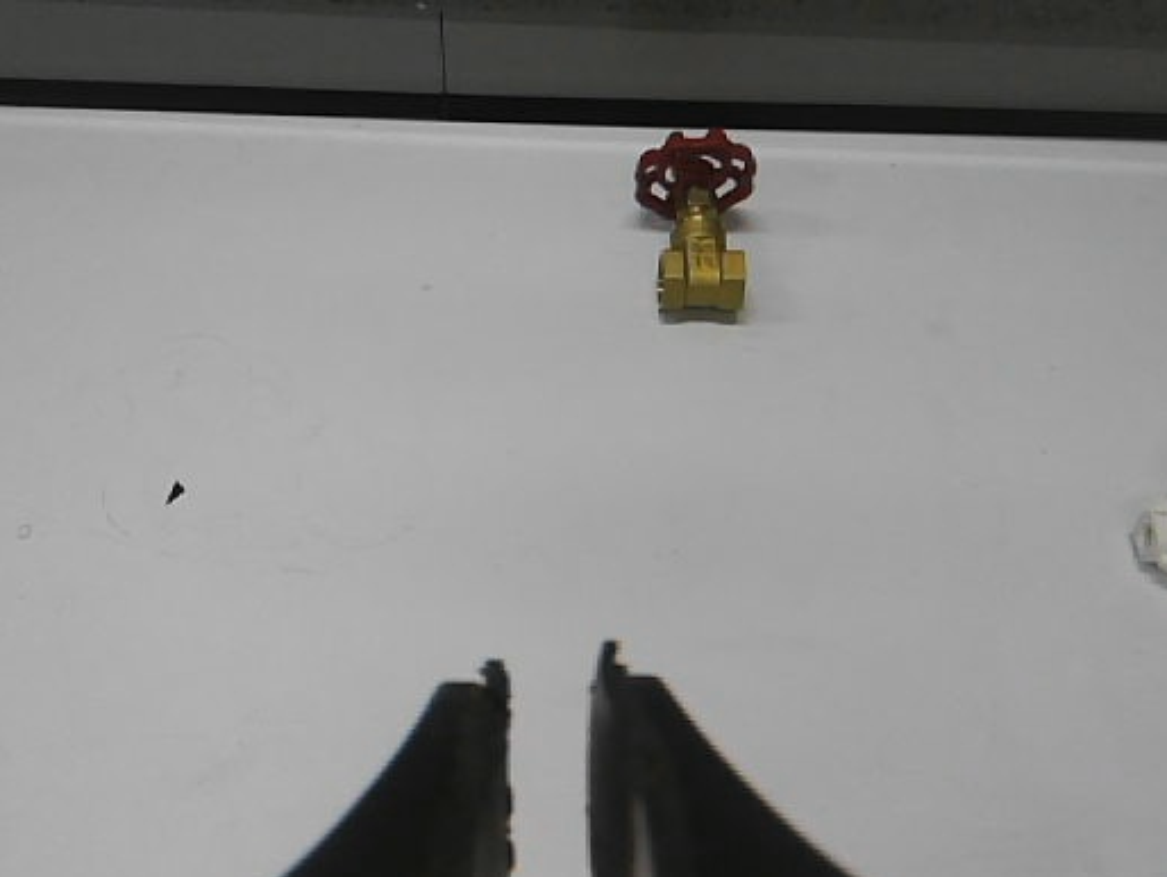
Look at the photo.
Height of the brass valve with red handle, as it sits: 4.5 centimeters.
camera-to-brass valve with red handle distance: 47.8 centimeters.
